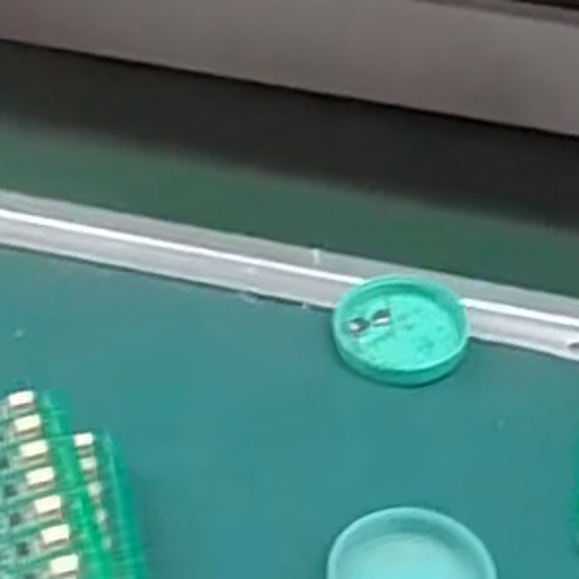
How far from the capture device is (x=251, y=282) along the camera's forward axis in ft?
1.90

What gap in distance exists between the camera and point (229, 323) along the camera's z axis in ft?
1.85

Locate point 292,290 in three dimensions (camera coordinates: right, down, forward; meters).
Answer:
(0.002, 0.000, 0.575)

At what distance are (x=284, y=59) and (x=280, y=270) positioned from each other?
334mm

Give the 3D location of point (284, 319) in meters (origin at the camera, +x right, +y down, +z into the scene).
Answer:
(-0.002, 0.015, 0.563)

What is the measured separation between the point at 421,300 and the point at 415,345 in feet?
0.10

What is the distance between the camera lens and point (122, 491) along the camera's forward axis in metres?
0.45

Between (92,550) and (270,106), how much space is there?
1.803 feet

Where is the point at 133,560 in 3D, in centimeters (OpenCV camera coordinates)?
(-5.8, 10.3, 42.5)

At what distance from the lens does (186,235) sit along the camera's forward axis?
2.001 ft

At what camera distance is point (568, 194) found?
33.54 inches

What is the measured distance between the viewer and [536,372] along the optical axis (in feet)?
1.78

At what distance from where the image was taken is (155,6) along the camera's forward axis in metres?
0.88

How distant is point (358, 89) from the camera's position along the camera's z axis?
2.850ft

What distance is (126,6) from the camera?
0.88 metres
